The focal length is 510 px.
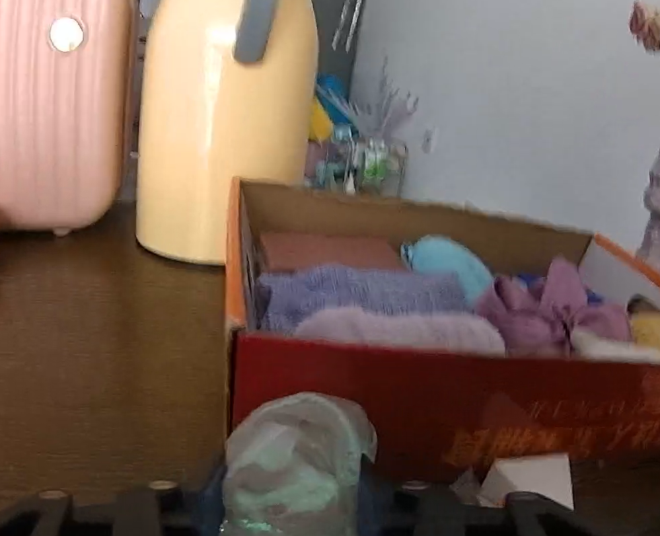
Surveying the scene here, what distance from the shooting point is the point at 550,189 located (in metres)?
1.193

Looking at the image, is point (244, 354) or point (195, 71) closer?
point (244, 354)

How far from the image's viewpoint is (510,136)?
1.370 m

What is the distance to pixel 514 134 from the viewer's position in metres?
1.357

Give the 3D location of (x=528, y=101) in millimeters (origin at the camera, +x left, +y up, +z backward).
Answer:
(-559, 480, -1291)

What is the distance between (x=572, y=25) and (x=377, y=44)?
5.158ft

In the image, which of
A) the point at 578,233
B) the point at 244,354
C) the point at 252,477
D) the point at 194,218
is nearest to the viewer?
the point at 252,477

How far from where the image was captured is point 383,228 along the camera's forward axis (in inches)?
15.36

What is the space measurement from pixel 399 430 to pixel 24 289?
0.270 metres

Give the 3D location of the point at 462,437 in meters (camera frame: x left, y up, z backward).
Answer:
(-0.054, -0.066, -0.187)

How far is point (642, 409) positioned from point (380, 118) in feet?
7.694

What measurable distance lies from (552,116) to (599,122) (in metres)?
0.184

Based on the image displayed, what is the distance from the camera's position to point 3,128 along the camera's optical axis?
33.3cm

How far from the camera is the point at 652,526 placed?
0.185 metres

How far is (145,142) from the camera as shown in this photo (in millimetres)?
365

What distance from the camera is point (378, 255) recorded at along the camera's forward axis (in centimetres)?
35.9

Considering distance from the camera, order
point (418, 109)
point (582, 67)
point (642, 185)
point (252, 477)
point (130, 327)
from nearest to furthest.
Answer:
point (252, 477), point (130, 327), point (642, 185), point (582, 67), point (418, 109)

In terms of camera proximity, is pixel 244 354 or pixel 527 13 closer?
pixel 244 354

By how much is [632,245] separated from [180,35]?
941 millimetres

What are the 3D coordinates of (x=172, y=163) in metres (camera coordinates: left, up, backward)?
(0.115, 0.080, -0.358)

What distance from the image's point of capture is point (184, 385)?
0.238 m

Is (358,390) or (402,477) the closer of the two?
(358,390)

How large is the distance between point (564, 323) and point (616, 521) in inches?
4.86
